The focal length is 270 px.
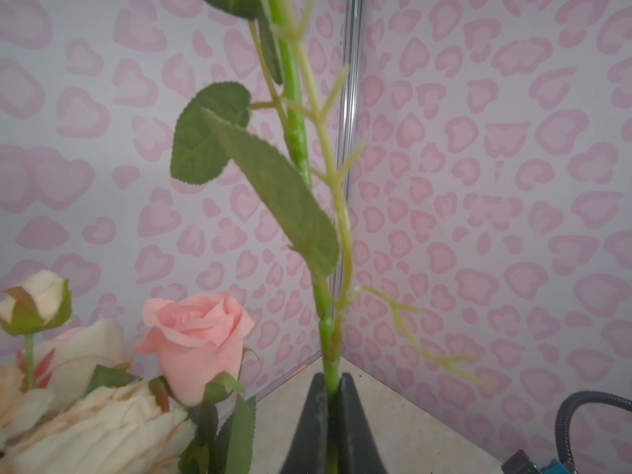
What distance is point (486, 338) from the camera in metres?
0.578

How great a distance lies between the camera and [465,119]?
550 mm

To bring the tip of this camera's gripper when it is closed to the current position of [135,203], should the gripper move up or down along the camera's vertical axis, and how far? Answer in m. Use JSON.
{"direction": "up", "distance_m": 0.102}

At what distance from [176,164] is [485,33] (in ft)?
2.162

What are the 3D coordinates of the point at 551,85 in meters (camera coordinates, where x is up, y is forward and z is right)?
(0.252, 0.449, 0.422)

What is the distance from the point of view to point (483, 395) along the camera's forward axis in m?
0.597

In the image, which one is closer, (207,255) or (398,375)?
(207,255)

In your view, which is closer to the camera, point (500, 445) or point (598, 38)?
point (598, 38)

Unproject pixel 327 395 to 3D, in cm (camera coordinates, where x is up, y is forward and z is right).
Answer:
(-4.6, 8.2, 0.4)

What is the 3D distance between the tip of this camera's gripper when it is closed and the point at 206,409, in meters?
0.100

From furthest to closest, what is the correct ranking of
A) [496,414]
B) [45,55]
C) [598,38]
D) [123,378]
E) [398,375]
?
[398,375] > [496,414] > [598,38] > [45,55] > [123,378]

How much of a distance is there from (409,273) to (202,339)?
62.5cm

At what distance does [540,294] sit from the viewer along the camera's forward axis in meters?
0.498

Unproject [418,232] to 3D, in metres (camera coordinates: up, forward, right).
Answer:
(0.011, 0.653, 0.259)

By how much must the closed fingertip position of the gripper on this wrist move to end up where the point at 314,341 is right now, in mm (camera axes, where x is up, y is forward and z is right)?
(-256, 740, -8)

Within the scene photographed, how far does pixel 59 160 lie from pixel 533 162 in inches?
30.16

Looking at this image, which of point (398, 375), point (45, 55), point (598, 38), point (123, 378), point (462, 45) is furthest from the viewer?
point (398, 375)

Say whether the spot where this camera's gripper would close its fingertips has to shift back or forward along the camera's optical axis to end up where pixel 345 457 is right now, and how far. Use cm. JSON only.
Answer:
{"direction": "back", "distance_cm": 3.2}

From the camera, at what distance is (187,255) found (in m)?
0.516

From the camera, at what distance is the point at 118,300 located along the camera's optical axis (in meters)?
0.451

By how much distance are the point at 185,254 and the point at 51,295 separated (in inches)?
14.80

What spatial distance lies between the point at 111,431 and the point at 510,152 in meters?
0.652

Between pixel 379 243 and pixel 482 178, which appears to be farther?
pixel 379 243

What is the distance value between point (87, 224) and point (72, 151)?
0.096 metres

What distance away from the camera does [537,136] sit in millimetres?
471

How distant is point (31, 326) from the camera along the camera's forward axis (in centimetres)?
14.4

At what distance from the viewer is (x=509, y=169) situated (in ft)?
1.664
